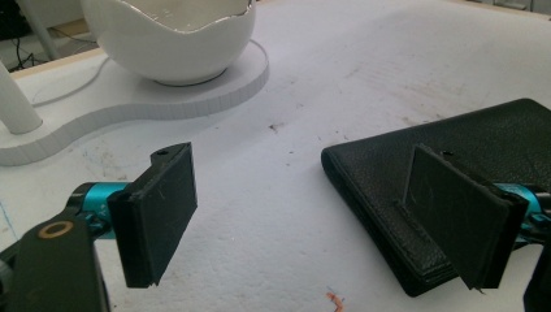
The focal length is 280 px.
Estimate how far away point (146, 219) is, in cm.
6.9
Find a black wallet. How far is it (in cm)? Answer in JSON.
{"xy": [400, 172], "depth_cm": 16.7}
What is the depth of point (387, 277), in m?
0.137
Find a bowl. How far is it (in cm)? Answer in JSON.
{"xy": [174, 40], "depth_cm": 19.8}
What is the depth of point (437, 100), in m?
0.261
